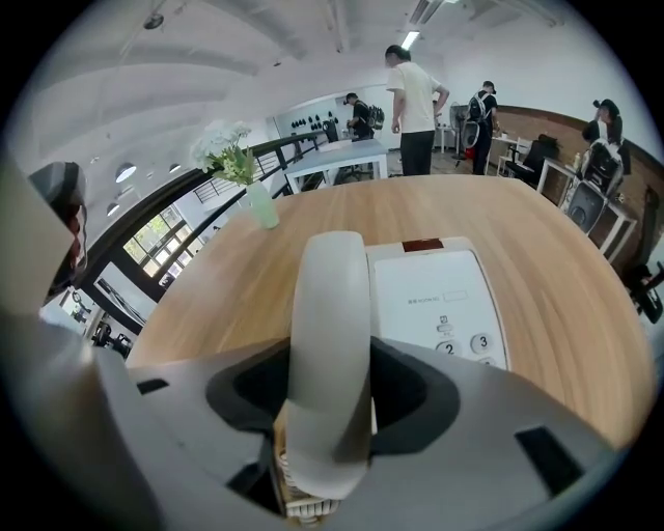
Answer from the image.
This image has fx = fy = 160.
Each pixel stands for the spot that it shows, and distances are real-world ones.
Q1. Now find how far the spot at (416, 208) is from the spot at (306, 165).
A1. 113.3 cm

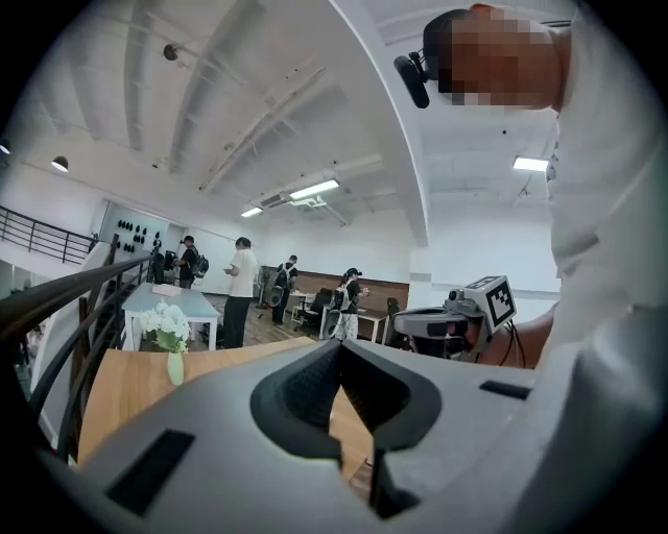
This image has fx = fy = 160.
Q2. Now find how far the spot at (304, 226) is from the spot at (238, 218).
A2. 268.3 cm

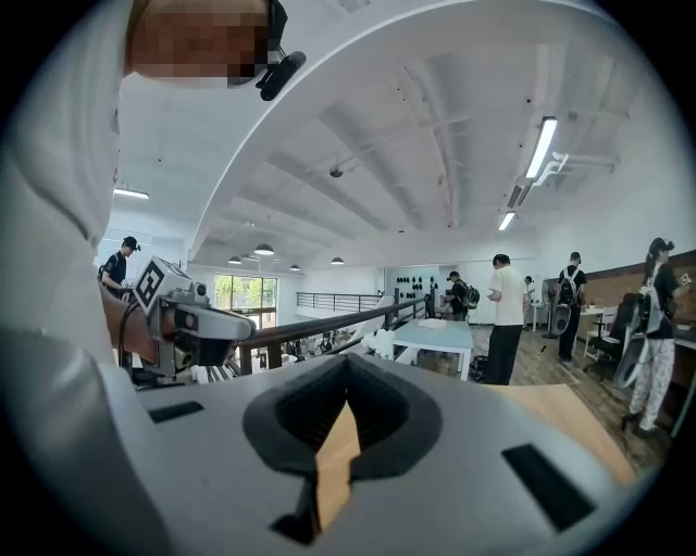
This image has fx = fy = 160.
Q3. Now find how far the spot at (252, 184) is from the spot at (351, 217).
A3. 323.5 cm

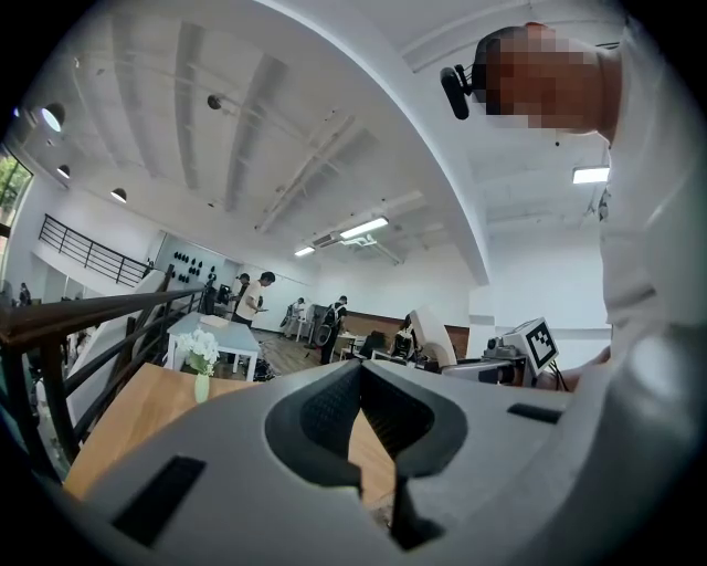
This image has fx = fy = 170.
Q4. Now find how far the spot at (314, 128) is from the spot at (304, 169).
A4. 71.3 cm

